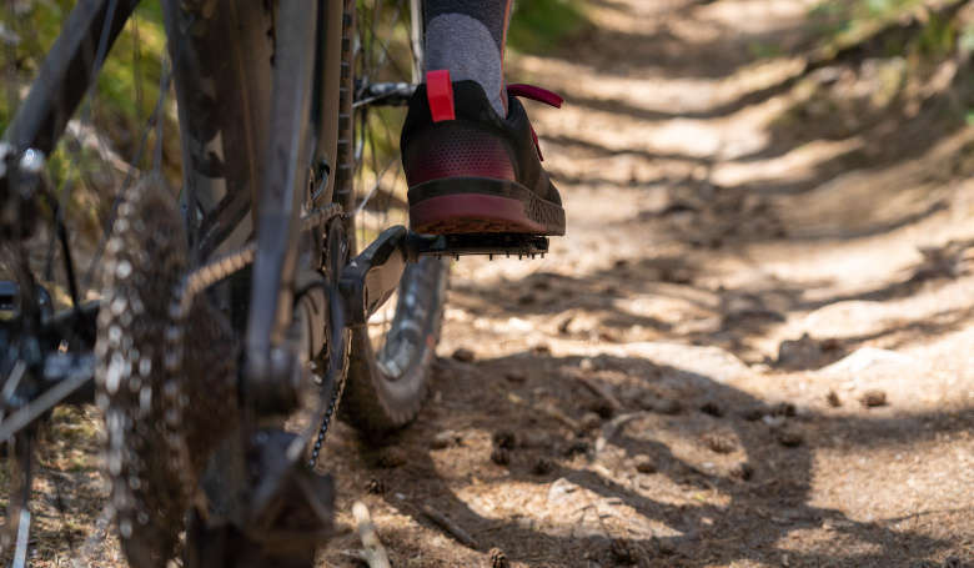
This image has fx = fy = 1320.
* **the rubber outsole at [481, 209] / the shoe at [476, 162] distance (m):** 0.033
